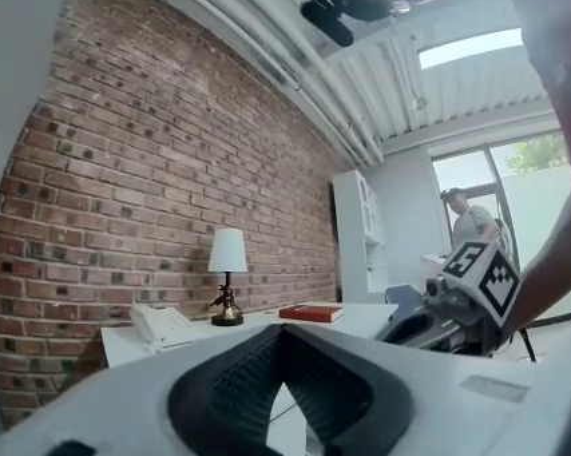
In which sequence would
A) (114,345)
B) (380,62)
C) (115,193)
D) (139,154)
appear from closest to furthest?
(114,345) → (115,193) → (139,154) → (380,62)

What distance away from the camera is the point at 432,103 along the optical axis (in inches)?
84.04

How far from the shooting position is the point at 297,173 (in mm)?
1638

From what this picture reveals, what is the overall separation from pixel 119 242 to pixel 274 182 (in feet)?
3.297

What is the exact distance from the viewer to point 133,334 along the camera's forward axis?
1.567 feet

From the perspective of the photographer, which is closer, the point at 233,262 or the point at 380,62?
the point at 233,262

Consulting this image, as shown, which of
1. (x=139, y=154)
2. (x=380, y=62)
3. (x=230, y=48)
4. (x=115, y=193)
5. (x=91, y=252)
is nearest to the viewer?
(x=91, y=252)

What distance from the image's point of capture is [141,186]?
2.208ft

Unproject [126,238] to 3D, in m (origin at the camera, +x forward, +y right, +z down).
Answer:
(0.607, -0.572, 0.038)

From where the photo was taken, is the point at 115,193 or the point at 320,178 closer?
the point at 115,193

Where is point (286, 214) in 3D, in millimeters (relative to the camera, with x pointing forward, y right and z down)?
(1416, 10, -95)

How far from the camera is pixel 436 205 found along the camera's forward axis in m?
2.460

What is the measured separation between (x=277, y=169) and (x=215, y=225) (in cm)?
69.5

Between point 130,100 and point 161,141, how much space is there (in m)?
0.233

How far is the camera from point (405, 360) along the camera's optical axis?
0.207 feet

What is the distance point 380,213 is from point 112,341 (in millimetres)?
2977

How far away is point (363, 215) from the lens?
183.6 cm

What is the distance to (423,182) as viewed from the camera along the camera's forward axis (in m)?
2.599

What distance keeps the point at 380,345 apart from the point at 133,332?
2.380 feet

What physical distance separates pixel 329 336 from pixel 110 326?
2.567ft

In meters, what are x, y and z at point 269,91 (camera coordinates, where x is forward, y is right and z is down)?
(1.539, -0.127, -1.174)

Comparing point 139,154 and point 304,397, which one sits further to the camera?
point 139,154

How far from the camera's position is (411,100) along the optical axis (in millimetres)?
2132
